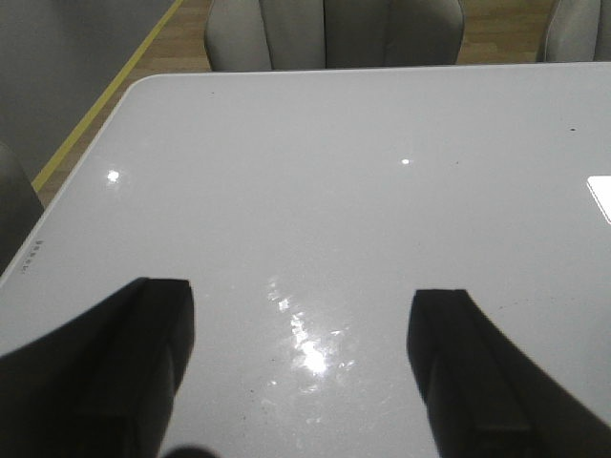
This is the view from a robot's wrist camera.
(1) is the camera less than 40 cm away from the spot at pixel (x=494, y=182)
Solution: no
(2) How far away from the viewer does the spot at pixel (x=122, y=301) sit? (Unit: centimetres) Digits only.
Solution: 9.8
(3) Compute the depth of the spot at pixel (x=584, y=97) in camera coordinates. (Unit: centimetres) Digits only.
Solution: 64.6
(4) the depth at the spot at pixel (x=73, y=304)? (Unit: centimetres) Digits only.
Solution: 43.5
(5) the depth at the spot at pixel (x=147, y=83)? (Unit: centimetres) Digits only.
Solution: 74.5
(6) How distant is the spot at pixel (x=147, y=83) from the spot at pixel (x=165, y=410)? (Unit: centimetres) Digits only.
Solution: 73.1
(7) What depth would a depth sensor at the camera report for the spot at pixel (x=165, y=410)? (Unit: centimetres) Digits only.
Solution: 9.1
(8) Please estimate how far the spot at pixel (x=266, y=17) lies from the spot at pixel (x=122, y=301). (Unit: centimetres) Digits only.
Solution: 93.0
